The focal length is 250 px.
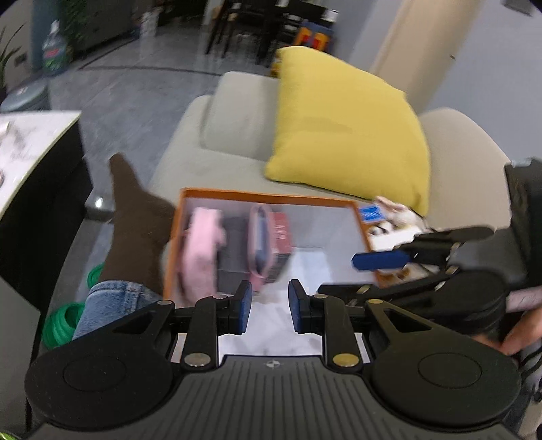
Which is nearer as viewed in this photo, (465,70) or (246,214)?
(246,214)

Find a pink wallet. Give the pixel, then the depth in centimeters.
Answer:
[259,243], 27.0 centimeters

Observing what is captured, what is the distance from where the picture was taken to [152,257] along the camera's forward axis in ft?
1.054

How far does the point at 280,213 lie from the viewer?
31.3cm

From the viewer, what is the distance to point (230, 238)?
11.55 inches

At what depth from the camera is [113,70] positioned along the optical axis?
1.718 metres

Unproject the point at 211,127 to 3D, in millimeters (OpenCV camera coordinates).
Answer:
(-146, -239, 565)

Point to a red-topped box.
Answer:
(281, 237)

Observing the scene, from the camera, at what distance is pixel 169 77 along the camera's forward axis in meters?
1.753

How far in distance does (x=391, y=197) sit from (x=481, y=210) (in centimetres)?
23.9

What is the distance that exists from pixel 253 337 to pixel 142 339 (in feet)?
0.854

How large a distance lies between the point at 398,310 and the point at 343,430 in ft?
0.196

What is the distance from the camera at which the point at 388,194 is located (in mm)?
537

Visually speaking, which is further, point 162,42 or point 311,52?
point 162,42

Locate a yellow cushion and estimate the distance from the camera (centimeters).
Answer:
(346, 128), 50.9 centimeters

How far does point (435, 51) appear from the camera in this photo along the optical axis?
4.658 feet

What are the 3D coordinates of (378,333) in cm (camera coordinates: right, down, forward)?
(3.6, 3.5, 7.7)

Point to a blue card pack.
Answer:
(371,213)

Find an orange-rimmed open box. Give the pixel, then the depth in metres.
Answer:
[268,196], 0.297 metres

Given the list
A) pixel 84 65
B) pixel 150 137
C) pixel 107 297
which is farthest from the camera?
pixel 84 65

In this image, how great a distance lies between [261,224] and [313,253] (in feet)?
0.471

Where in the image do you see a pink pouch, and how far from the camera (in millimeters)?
(202, 250), 234 millimeters

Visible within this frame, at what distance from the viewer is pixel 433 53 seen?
56.76 inches
